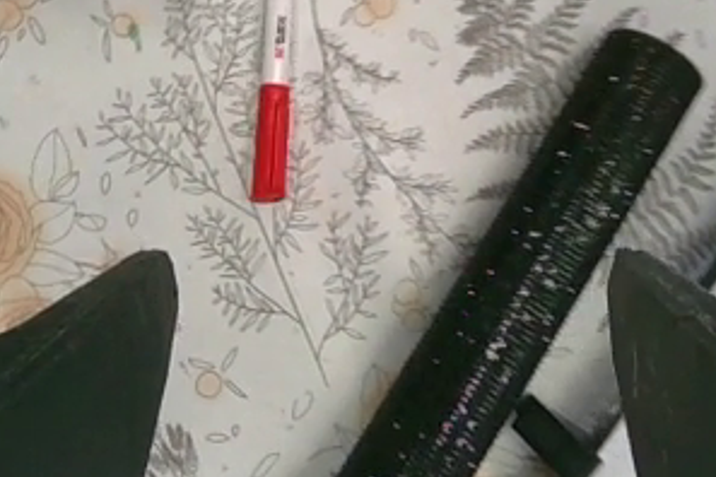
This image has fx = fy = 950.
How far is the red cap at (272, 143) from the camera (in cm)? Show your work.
Physical size ≈ 4.1 cm
Edge pixels: (268, 200), (277, 84)
Apparent size = √((277 − 268)² + (200 − 84)²) = 116 px
Distance = focal length × physical size / apparent size = 950 × 4.1 / 116 = 33.6 cm
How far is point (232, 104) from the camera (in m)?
0.341
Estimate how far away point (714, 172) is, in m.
0.351
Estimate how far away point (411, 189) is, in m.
0.343
